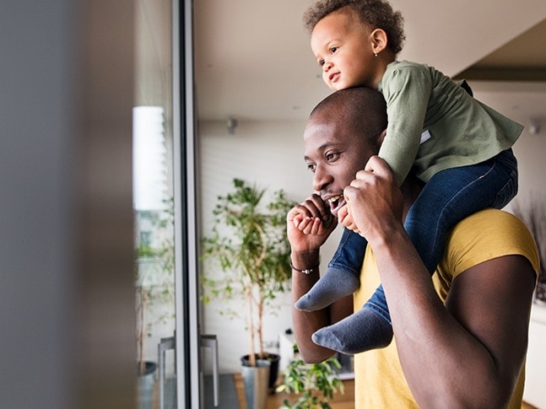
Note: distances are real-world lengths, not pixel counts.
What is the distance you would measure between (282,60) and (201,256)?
2.07 meters

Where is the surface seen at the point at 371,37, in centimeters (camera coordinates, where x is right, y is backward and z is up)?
(14, -66, 24)

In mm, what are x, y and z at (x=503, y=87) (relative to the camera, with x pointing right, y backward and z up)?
(1896, -3727, 966)

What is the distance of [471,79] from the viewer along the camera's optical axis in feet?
11.9

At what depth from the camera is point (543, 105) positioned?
14.3 feet

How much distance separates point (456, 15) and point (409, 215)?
216 cm

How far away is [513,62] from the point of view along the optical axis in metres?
3.65

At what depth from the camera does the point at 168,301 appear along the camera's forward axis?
3.41ft

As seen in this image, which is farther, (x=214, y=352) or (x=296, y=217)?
(x=214, y=352)

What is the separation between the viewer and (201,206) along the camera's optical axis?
4555 mm

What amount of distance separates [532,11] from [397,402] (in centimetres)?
236

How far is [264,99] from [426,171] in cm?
347

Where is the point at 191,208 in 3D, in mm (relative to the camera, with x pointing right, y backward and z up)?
(-264, -1502, -14)

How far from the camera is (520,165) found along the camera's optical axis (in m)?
4.83

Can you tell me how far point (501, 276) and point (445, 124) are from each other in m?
0.24

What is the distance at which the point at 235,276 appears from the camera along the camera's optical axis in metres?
4.51

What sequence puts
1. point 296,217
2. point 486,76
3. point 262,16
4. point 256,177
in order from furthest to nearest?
point 256,177 > point 486,76 > point 262,16 > point 296,217

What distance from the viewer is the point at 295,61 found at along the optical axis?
10.2ft

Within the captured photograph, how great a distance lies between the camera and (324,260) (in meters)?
4.47

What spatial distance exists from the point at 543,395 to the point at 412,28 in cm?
245

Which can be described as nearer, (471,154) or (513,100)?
(471,154)

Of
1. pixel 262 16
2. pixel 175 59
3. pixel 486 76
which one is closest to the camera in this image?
pixel 175 59

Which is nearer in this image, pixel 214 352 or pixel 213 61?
pixel 214 352
